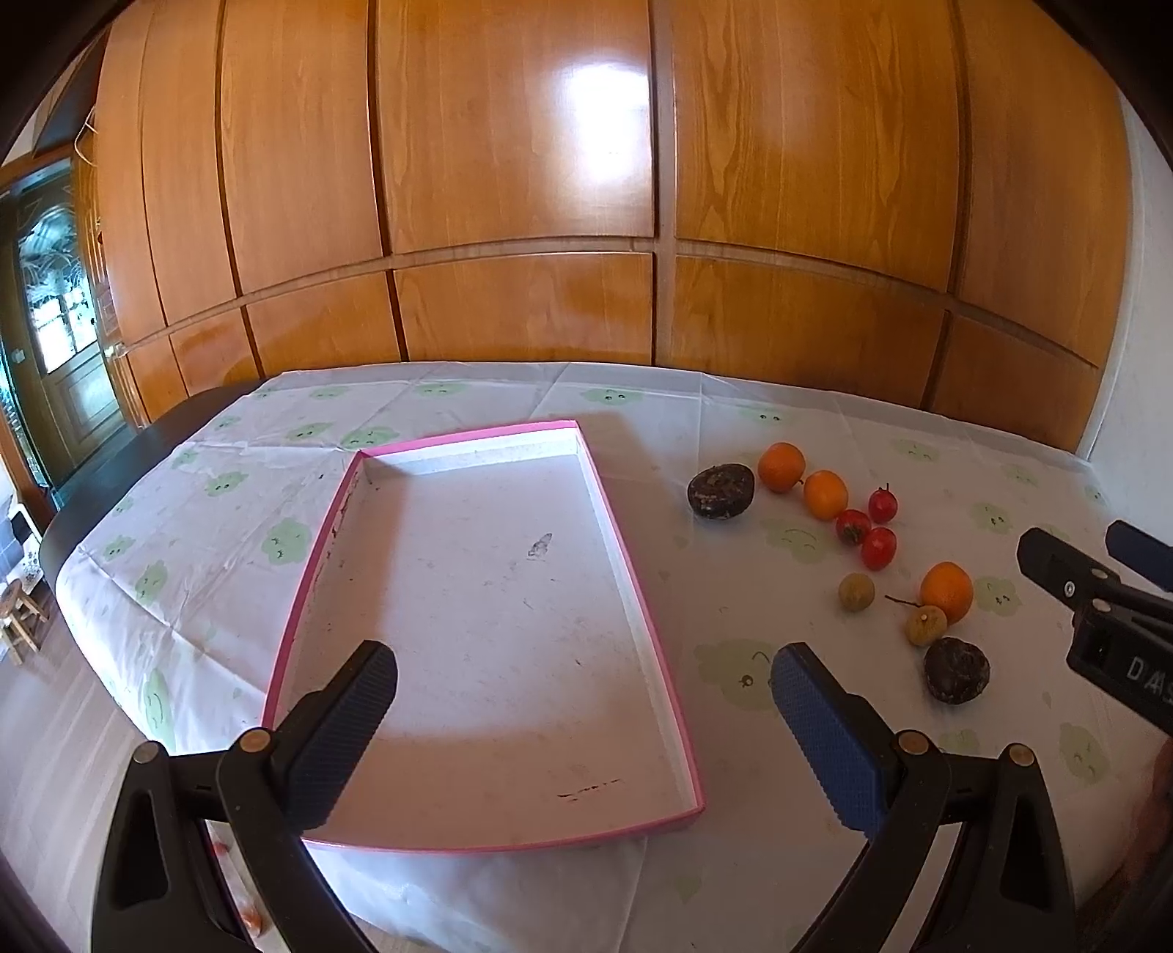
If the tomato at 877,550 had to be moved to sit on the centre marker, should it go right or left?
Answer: left
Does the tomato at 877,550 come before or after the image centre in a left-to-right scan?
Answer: after
